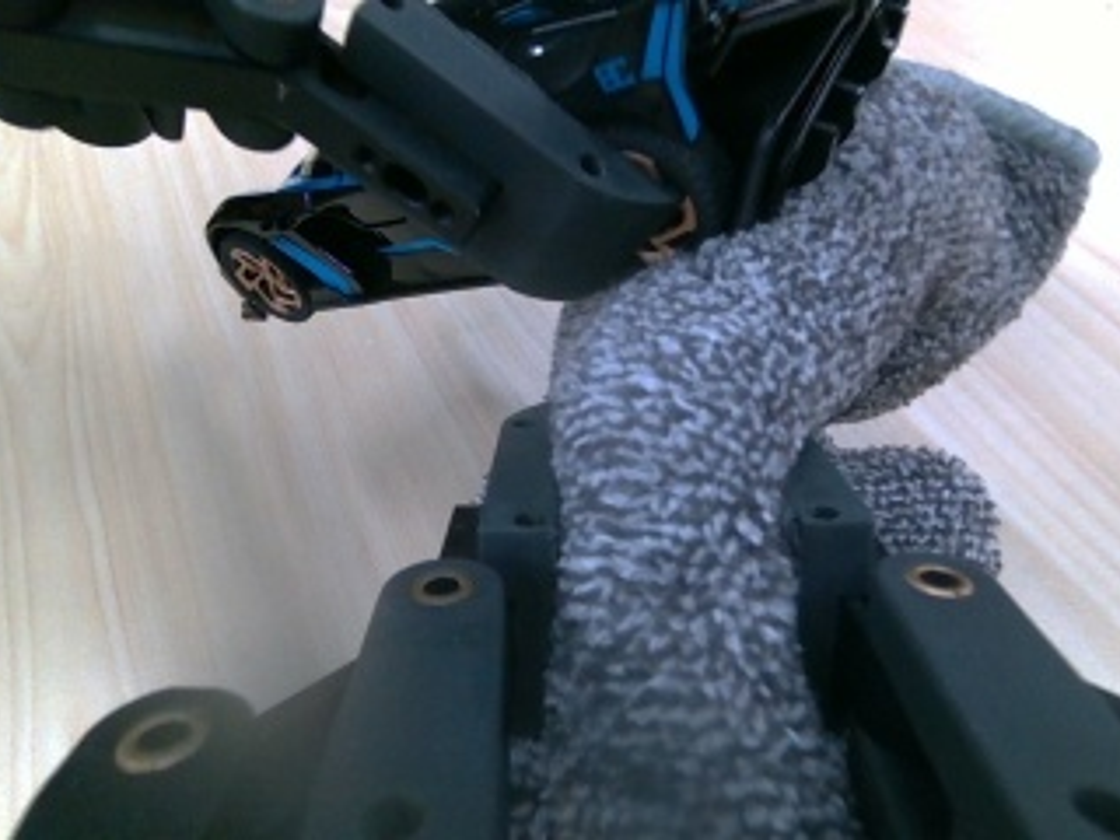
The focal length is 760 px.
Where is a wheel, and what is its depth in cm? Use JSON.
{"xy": [271, 281], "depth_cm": 14.3}
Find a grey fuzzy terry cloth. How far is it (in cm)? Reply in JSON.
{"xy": [792, 327], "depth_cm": 8.0}
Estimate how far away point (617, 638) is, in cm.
6.6
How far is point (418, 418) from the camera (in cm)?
22.3
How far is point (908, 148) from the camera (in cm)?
9.2
